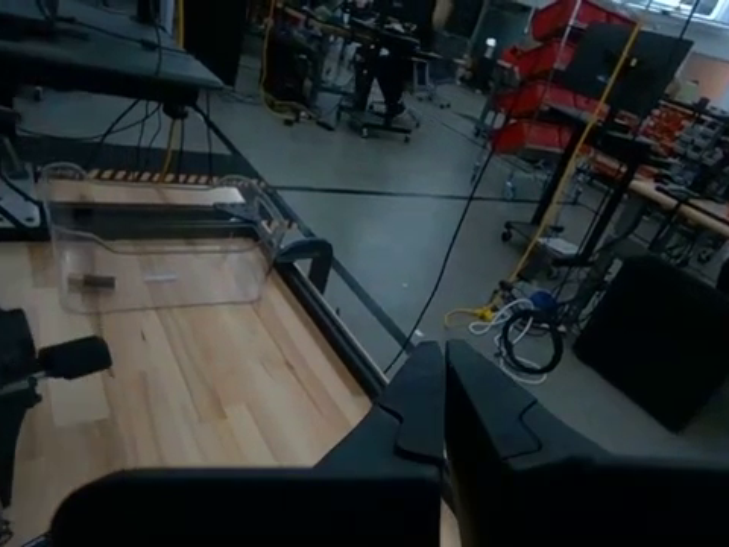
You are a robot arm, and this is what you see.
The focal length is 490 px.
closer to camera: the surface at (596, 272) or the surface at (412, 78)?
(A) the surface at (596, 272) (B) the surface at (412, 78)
A

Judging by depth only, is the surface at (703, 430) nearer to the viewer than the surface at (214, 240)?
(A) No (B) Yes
A

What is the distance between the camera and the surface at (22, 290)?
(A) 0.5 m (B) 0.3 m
A

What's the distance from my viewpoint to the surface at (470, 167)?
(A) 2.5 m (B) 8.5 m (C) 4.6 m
C

